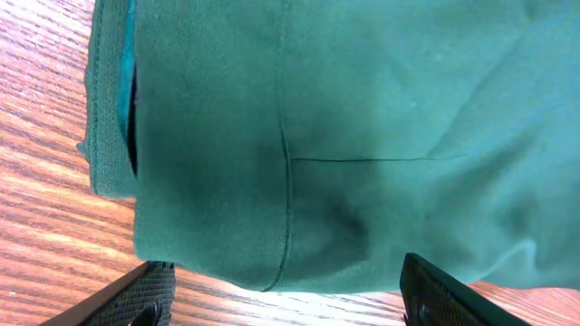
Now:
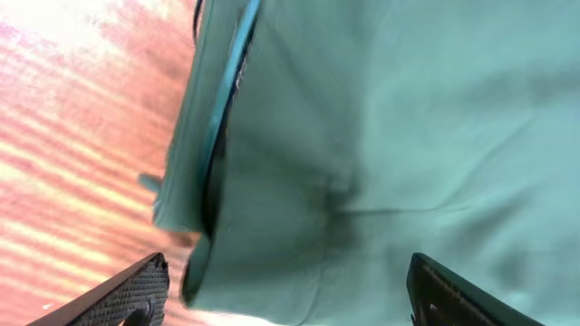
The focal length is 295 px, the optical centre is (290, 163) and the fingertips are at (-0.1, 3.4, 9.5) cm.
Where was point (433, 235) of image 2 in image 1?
[425, 187]
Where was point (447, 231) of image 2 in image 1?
[440, 182]
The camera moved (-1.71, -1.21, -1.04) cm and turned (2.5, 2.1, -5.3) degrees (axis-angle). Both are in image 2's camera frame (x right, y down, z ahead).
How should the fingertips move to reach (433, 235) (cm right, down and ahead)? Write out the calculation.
Match in image 1: (425, 187)
Lens distortion: small
Corrected for the turn = (425, 187) rotated by (-2.5, -2.1, 5.3) degrees = (409, 211)
Parallax in x = 409 − 433 = -24 px
Pixels from centre = 409 − 290 = 119 px
Depth = (focal length × move right − pixels from centre × move ahead) ÷ parallax = (295 × (-1.71) − 119 × (-1.04)) ÷ (-24) = (-504.45 − (-123.76)) ÷ (-24) = -380.69 ÷ (-24) = 15.9 cm
Right of the camera = (x − centre x) × depth ÷ focal length = (433 − 290) × 15.9 ÷ 295 = 7.7 cm
Down from the camera = (y − centre y) × depth ÷ focal length = (235 − 163) × 15.9 ÷ 295 = 3.9 cm
Offset = (right, down, depth) − fingertips = (7.7, 3.9, 15.9) − (-0.1, 3.4, 9.5) = (7.8, 0.5, 6.4) cm
Between the fingers? no
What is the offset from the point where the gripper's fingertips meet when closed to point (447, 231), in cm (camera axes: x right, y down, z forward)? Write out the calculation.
Match in image 1: (440, 182)
Lens distortion: small
Corrected for the turn = (440, 182) rotated by (-2.5, -2.1, 5.3) degrees = (424, 208)
Parallax in x = 424 − 447 = -23 px
Pixels from centre = 424 − 290 = 134 px
Depth = (focal length × move right − pixels from centre × move ahead) ÷ parallax = (295 × (-1.71) − 134 × (-1.04)) ÷ (-23) = (-504.45 − (-139.36)) ÷ (-23) = -365.09 ÷ (-23) = 15.9 cm
Right of the camera = (x − centre x) × depth ÷ focal length = (447 − 290) × 15.9 ÷ 295 = 8.5 cm
Down from the camera = (y − centre y) × depth ÷ focal length = (231 − 163) × 15.9 ÷ 295 = 3.7 cm
Offset = (right, down, depth) − fingertips = (8.5, 3.7, 15.9) − (-0.1, 3.4, 9.5) = (8.6, 0.3, 6.4) cm
Between the fingers? no
